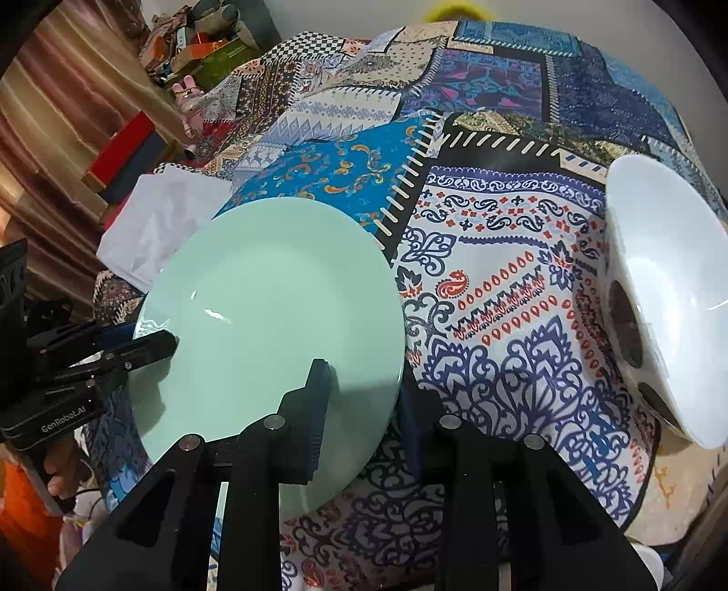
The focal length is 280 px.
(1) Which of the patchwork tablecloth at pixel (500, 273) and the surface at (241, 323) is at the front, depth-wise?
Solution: the patchwork tablecloth at pixel (500, 273)
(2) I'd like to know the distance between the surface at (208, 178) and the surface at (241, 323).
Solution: ~425 mm
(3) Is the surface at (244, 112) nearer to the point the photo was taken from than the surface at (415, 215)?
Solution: no
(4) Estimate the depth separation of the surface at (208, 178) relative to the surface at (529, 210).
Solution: ~315 mm
